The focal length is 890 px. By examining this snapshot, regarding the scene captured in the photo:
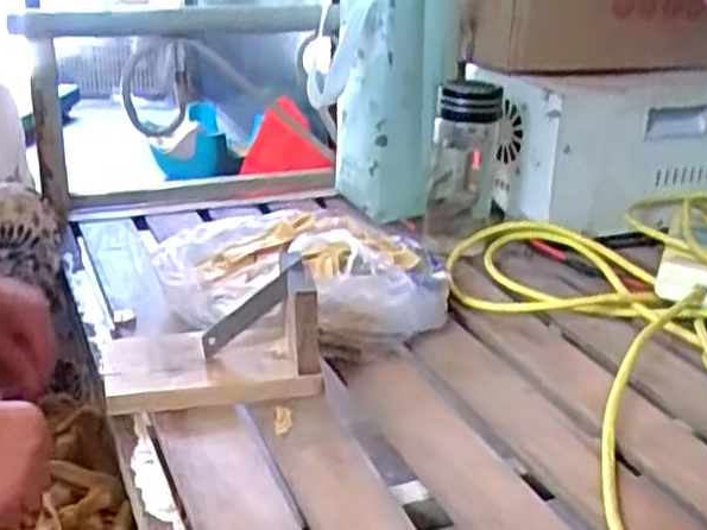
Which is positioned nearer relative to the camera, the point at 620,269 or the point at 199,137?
the point at 620,269

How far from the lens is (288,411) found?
25.38 inches

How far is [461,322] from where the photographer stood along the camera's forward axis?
81.6 cm

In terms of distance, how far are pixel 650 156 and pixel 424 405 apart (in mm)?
478

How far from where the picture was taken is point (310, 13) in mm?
1054

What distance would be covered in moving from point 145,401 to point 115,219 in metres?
0.420

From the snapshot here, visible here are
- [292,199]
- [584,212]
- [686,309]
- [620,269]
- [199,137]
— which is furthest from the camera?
[199,137]

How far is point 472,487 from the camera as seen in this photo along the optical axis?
1.881ft

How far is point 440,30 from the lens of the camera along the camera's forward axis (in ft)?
3.224

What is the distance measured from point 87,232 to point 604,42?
2.029 feet

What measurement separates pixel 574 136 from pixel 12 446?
0.624 m

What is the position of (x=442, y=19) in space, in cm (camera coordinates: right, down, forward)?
(10.2, -28.0, 101.1)

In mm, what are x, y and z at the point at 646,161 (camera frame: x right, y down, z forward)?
(320, -113, 964)

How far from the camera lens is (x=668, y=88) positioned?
959 millimetres

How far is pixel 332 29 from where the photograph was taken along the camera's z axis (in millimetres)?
1125

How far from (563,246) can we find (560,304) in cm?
13.2

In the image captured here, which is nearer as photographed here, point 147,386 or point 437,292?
point 147,386

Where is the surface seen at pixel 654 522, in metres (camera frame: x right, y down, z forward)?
(0.187, 0.160, 0.551)

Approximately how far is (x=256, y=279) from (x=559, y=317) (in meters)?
0.270

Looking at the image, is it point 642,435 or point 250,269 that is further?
point 250,269

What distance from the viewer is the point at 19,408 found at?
57.3cm

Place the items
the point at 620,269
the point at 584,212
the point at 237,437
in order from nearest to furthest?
the point at 237,437 → the point at 620,269 → the point at 584,212

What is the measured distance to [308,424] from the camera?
638 millimetres
